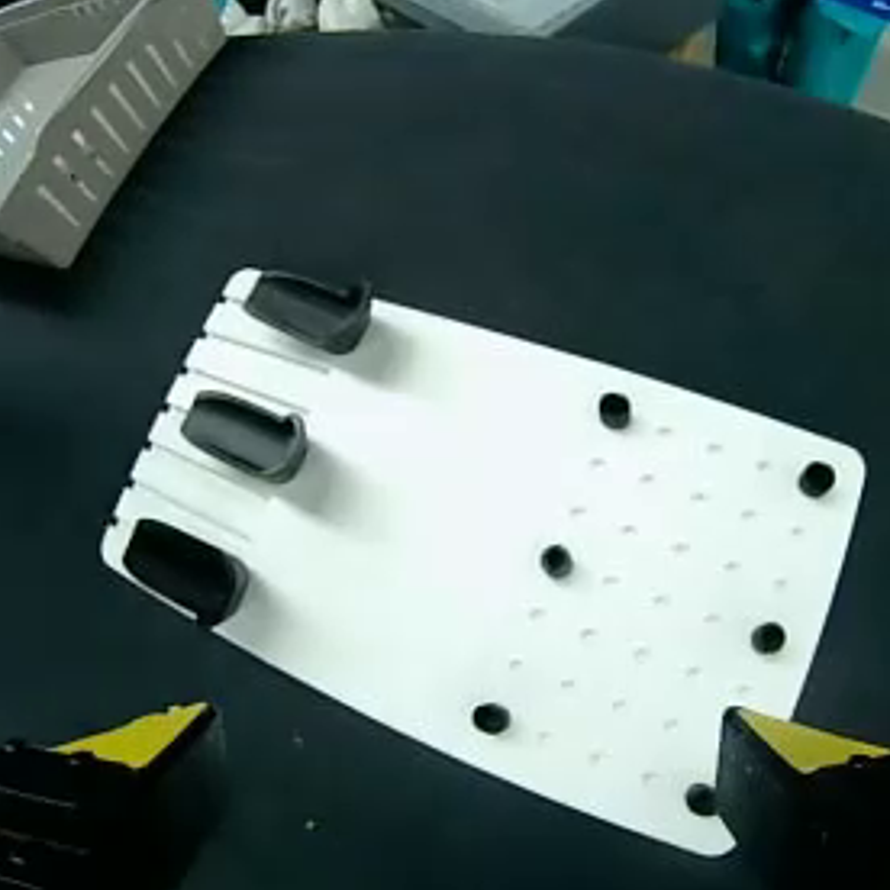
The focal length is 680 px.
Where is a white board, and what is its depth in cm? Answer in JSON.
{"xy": [462, 449], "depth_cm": 26.4}
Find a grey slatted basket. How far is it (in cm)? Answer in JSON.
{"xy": [46, 62], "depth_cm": 48.8}
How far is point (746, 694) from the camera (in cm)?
21.5
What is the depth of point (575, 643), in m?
0.234
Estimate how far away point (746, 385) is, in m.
0.255
